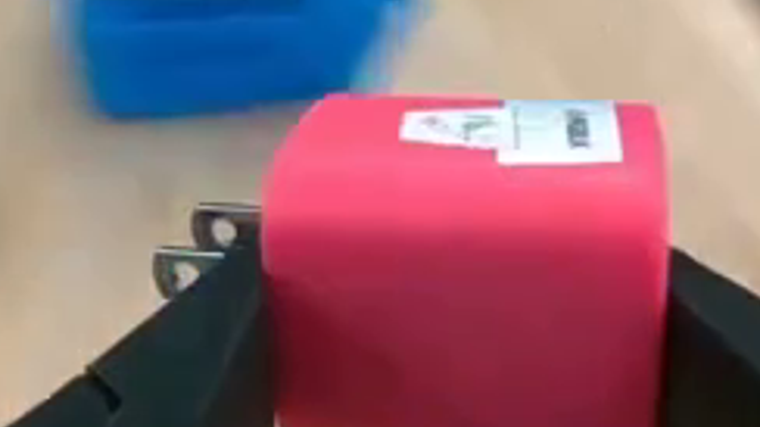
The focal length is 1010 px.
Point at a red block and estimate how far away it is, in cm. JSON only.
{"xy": [462, 263], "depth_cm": 9.2}
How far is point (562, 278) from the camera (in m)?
0.091
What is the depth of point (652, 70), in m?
0.554
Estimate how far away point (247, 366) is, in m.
0.083
